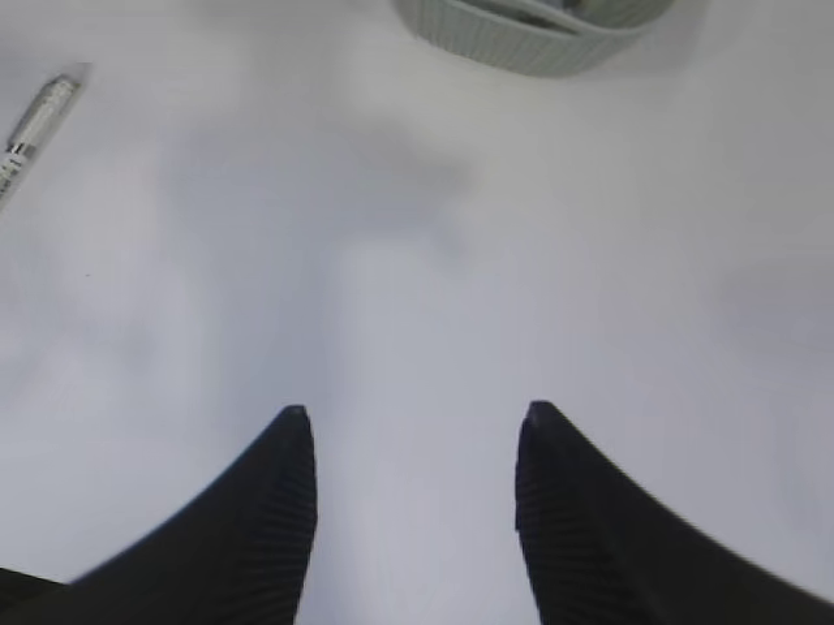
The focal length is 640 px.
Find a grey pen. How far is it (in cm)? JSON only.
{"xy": [47, 110], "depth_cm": 35.5}
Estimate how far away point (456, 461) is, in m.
0.362
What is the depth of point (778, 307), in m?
0.385
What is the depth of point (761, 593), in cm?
6.3
